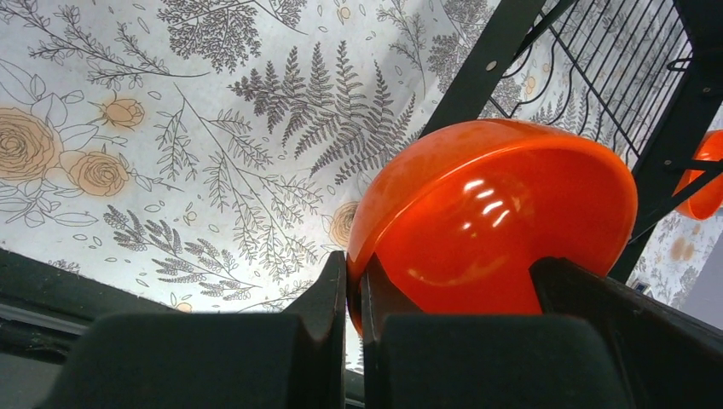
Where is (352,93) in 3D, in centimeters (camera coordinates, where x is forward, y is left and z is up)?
(27.7, 0.8, 8.7)

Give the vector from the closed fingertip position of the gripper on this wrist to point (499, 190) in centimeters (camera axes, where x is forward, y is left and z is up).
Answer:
(1.1, -6.2, 2.7)

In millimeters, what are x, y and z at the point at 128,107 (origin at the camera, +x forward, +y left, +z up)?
(216, 140, 60)

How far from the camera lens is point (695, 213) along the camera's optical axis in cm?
45.8

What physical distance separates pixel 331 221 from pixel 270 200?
51 mm

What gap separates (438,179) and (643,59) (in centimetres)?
48.2

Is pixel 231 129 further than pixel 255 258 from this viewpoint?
No

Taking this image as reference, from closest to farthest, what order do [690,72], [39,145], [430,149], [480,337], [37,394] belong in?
[480,337] → [430,149] → [39,145] → [37,394] → [690,72]

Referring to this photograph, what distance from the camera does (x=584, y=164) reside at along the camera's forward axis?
12.7 centimetres

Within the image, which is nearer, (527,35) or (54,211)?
(54,211)

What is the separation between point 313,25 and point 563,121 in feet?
0.935

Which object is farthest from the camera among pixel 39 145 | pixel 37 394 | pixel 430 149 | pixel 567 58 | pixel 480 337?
pixel 567 58

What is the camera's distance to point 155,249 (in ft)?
0.783

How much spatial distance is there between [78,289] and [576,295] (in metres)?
0.278

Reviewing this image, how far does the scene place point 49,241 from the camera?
21.3 centimetres

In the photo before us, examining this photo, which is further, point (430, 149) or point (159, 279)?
point (159, 279)

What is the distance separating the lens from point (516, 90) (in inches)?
13.81

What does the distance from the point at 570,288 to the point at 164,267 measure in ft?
0.779

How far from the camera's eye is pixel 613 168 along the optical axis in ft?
0.388

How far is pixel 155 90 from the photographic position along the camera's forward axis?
22.1 centimetres

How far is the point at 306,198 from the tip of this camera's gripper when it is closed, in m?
0.138

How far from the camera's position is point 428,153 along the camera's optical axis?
117mm

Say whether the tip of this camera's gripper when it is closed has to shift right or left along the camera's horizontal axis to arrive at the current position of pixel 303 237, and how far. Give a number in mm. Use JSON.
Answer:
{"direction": "left", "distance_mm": 44}

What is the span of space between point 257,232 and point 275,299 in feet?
0.186

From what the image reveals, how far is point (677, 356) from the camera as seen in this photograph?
11.7 centimetres

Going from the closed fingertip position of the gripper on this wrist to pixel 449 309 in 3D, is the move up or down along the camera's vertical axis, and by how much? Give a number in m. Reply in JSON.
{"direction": "down", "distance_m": 0.028}

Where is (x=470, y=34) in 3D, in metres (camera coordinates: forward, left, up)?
(0.314, -0.092, 0.150)
